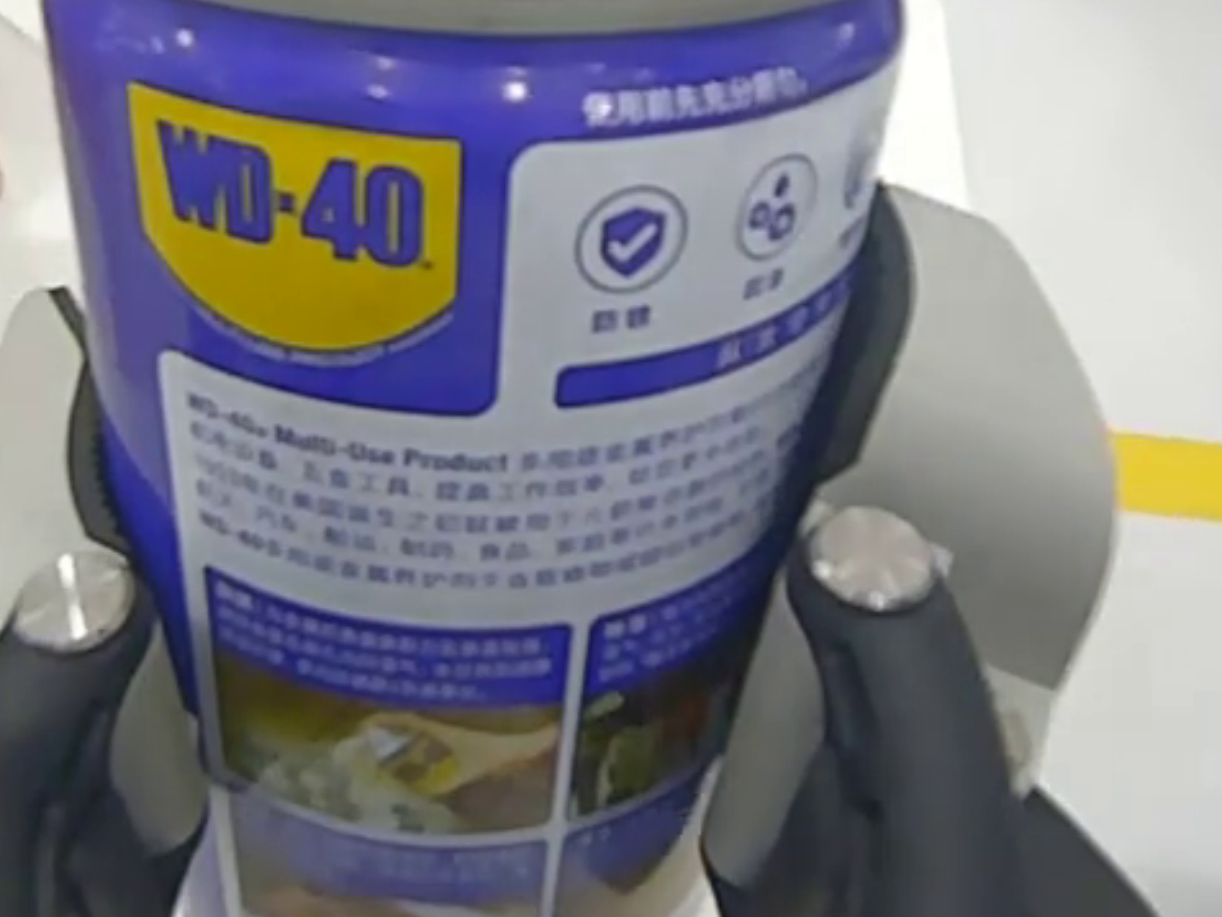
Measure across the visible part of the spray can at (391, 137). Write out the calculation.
Actual size ≈ 5.4 cm
Edge pixels: (61, 129), (877, 150)
Size in pixels = √((877 - 61)² + (150 - 129)²) = 816 px
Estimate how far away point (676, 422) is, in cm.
8.2
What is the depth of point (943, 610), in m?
0.080
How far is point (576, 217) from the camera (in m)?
0.072
